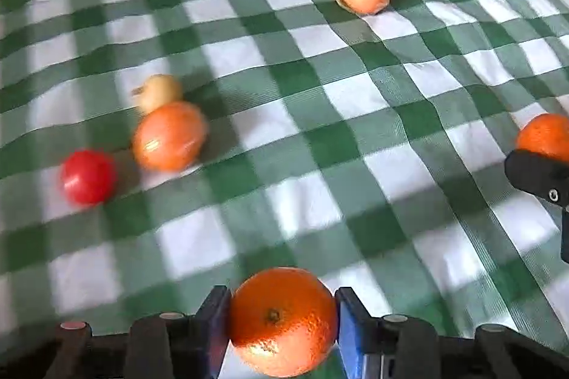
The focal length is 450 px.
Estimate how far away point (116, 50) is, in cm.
27.3
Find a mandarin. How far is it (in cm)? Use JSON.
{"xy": [283, 321], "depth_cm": 12.7}
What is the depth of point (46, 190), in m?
0.220
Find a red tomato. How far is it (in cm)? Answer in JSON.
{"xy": [87, 177], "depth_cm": 21.2}
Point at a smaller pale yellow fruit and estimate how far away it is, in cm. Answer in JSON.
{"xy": [157, 92], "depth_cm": 23.9}
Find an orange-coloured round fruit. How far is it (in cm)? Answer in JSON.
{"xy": [169, 136], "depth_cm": 21.9}
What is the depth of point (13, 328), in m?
0.179
